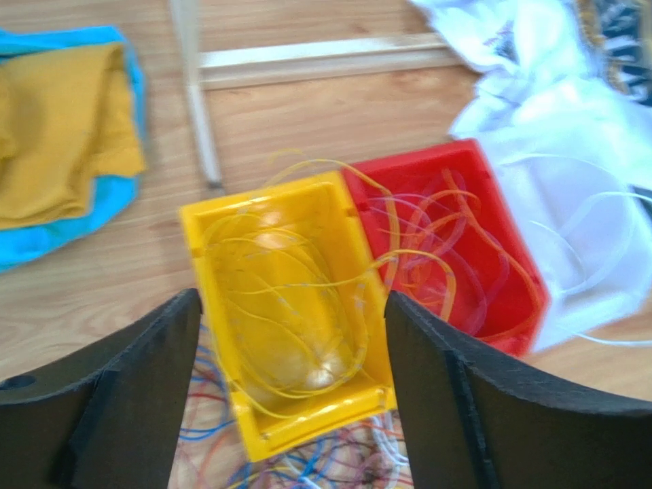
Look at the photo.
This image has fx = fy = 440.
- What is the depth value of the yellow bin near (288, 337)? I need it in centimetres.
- Relative to the camera, the yellow bin near (288, 337) sits at a depth of 36.0 cm.
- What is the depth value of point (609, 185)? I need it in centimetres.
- Relative to the camera, point (609, 185) sits at a depth of 40.3 cm.
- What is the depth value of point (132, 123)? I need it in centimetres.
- Relative to the camera, point (132, 123) sits at a depth of 33.0 cm.
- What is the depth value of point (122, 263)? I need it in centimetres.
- Relative to the camera, point (122, 263) sits at a depth of 34.7 cm.
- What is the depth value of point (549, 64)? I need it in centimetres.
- Relative to the camera, point (549, 64) sits at a depth of 42.4 cm.
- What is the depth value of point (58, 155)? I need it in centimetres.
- Relative to the camera, point (58, 155) sits at a depth of 29.0 cm.
